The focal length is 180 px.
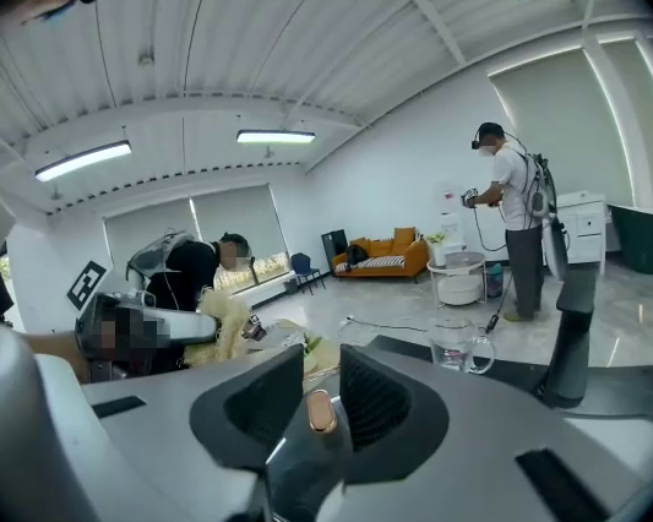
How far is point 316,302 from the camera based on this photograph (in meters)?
3.027

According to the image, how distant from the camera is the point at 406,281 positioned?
8.948ft

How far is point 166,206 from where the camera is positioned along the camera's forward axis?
2.732 meters

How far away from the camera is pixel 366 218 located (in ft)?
11.622

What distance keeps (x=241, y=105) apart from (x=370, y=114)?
81.64 inches

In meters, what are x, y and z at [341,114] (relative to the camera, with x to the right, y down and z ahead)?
(0.254, -2.369, 2.523)

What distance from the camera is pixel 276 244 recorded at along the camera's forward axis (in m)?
4.007

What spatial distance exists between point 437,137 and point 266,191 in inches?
135.75

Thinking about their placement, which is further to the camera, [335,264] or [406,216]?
[335,264]

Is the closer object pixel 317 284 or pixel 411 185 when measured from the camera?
pixel 411 185

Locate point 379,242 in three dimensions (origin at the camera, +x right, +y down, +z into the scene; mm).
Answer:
(968, -347, 3326)

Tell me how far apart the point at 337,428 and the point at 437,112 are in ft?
10.858

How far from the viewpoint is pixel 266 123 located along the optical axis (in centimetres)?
228.4

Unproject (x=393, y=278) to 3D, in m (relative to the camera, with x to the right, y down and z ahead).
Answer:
(1.129, 0.299, 3.006)

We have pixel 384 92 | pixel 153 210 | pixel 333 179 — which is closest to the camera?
pixel 384 92

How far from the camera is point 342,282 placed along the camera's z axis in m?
3.652

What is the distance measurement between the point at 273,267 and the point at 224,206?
1.664 m

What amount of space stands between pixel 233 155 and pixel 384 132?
8.750ft

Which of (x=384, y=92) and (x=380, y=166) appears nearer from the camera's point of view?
(x=384, y=92)

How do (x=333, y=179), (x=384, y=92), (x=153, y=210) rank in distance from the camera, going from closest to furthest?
(x=384, y=92)
(x=153, y=210)
(x=333, y=179)

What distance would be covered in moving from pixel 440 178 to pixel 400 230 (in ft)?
3.467

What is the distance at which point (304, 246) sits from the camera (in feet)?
14.007

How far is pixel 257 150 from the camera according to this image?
2975 mm
